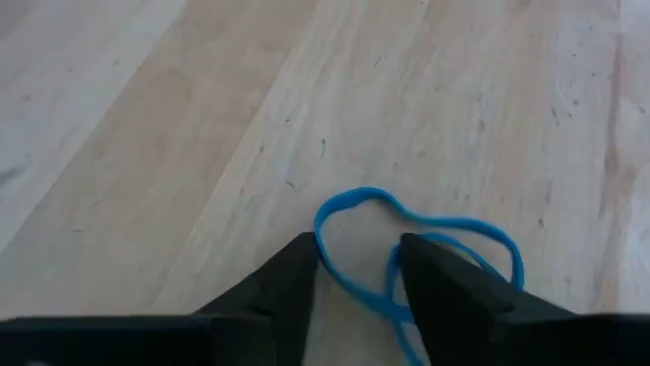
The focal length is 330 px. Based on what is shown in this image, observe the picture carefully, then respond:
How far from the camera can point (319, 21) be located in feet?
0.403

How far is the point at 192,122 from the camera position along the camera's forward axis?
107 mm

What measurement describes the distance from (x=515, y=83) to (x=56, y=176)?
0.531 feet

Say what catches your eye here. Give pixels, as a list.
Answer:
- blue rubber band (446, 233)

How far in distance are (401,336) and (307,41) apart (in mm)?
105

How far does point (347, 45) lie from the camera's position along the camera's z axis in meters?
0.122

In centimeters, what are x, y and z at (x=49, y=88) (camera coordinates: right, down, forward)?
(-8.8, -3.1, 10.3)

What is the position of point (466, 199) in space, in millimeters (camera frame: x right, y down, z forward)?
(48, 5, 113)

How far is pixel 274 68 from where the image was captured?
11.5 cm

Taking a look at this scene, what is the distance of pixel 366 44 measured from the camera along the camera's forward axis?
0.404 feet

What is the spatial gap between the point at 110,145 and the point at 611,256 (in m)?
0.173

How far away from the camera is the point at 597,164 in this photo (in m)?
0.124

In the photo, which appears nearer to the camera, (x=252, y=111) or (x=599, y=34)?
(x=252, y=111)

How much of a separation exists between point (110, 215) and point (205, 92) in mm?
48

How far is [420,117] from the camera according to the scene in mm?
119

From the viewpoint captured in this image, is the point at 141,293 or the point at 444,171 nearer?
the point at 141,293

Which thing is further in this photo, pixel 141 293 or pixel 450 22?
pixel 450 22

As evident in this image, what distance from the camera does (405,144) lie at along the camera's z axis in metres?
0.115
